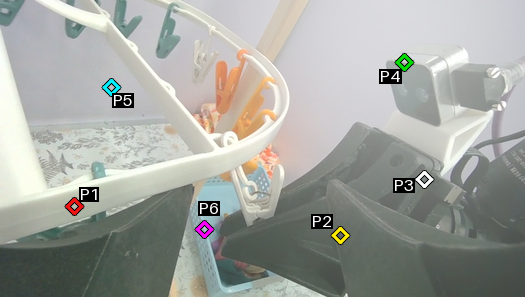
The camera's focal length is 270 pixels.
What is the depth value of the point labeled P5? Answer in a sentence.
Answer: The point labeled P5 appears at a camera distance of 64.6 centimetres.
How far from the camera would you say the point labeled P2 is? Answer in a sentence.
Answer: The range from the camera to the point labeled P2 is 12.4 centimetres.
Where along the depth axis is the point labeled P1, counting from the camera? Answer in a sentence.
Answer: The point labeled P1 is at a depth of 9.0 centimetres.
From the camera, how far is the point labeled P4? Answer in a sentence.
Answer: The camera's distance to the point labeled P4 comes out to 15.5 centimetres.
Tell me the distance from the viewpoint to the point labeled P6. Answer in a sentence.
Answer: Seen from the camera, the point labeled P6 lies at a depth of 53.4 centimetres.
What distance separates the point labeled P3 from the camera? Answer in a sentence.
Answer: The range from the camera to the point labeled P3 is 14.1 centimetres.
